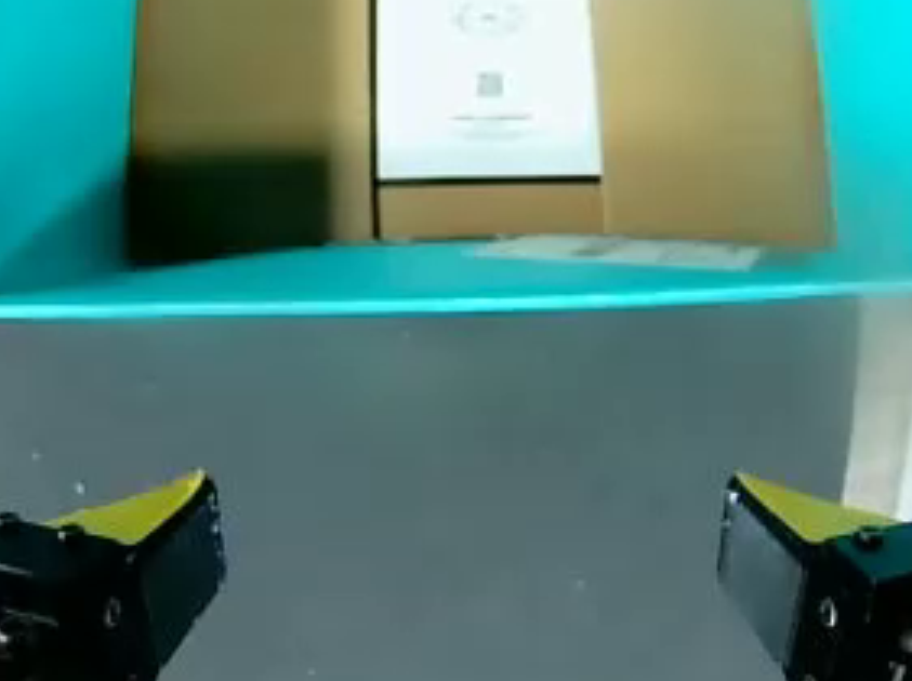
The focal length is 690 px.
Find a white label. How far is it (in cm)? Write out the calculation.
Location: (485, 34)
Edges: (374, 37), (589, 37)
Size in the image = 589 − 374 = 215 px
Real size ≈ 11.2 cm
Distance from the camera = focal length × real size ÷ size in the image = 690 × 11.2 ÷ 215 = 35.9 cm
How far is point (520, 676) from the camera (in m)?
0.352
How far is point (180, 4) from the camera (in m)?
0.340
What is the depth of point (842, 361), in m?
0.352
